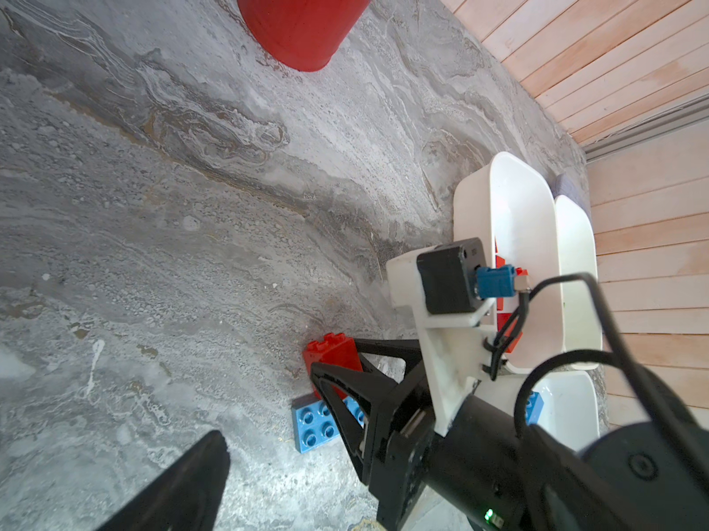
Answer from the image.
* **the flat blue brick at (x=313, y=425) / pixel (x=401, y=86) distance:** 0.35 meters.
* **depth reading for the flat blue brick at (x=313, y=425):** 0.23 meters.
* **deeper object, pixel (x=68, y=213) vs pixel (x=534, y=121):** Pixel (x=534, y=121).
